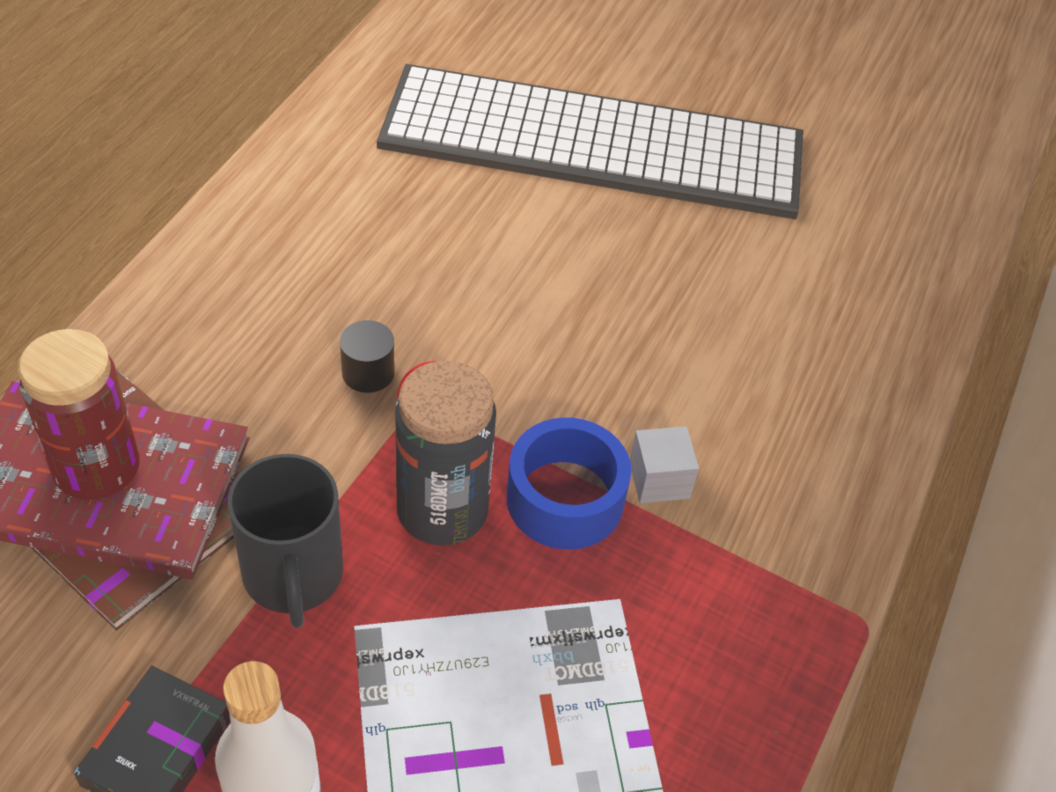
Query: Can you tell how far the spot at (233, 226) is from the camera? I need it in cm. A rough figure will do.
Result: approximately 128 centimeters
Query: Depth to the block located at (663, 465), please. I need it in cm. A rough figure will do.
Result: approximately 108 centimeters
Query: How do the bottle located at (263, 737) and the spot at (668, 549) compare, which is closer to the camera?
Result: the bottle located at (263, 737)
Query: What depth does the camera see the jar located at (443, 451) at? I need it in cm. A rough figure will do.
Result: approximately 96 centimeters
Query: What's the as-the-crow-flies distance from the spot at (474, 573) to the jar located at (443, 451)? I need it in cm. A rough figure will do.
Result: approximately 14 centimeters
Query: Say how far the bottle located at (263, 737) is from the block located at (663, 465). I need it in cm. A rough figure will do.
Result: approximately 44 centimeters
